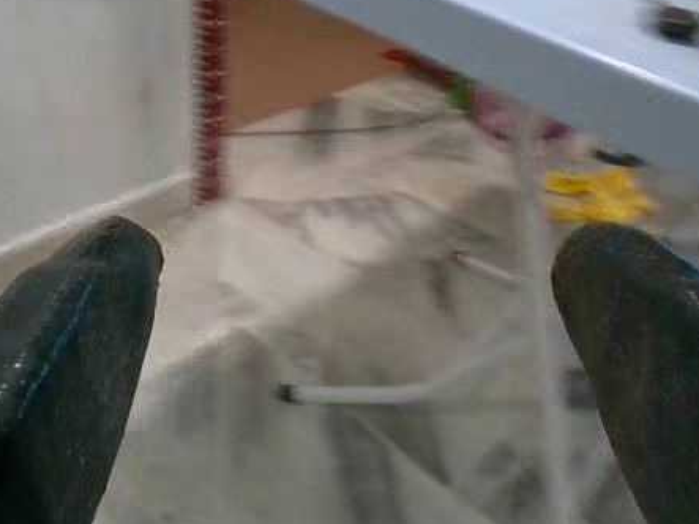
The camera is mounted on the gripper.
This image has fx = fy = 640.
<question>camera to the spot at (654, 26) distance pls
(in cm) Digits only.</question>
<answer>38.2</answer>
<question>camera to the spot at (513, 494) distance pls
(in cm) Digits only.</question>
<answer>95.8</answer>
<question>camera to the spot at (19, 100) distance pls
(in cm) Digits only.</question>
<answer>93.2</answer>
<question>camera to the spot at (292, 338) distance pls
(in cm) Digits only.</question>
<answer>110.9</answer>
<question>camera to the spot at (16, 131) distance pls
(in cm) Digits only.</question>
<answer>95.5</answer>
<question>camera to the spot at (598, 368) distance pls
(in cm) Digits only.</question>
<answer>9.3</answer>
